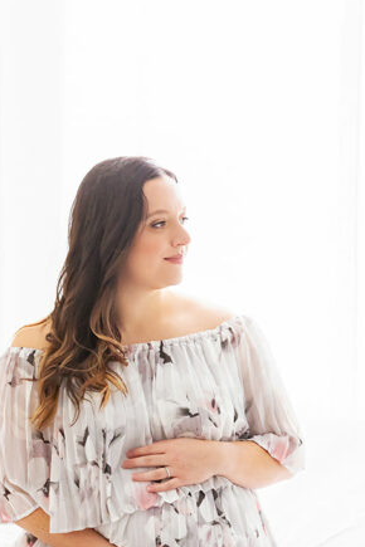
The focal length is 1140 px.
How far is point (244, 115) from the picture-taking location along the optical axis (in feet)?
11.7

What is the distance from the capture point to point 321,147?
3.52 m

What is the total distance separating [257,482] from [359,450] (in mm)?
768

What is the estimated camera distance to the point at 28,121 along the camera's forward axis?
3.78 meters

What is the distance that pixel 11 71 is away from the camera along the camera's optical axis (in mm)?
3796

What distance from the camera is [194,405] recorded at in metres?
1.82

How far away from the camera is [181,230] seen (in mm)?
1858

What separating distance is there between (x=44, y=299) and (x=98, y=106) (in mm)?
655

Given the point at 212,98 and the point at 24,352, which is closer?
the point at 24,352

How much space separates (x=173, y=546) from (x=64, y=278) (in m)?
0.48

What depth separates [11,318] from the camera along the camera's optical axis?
3.81 metres

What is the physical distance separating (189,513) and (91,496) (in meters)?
0.16

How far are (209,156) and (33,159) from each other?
60 centimetres

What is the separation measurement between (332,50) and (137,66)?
616mm

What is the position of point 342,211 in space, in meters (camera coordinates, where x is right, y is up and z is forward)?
(0.48, 0.18, 3.46)

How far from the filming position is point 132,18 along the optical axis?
12.1 feet

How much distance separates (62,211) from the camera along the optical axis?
3.77 m

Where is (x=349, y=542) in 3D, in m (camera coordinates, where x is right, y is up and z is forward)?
(0.31, -0.50, 2.10)

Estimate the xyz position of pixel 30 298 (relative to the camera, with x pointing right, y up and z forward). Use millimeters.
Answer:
(-506, -85, 3806)
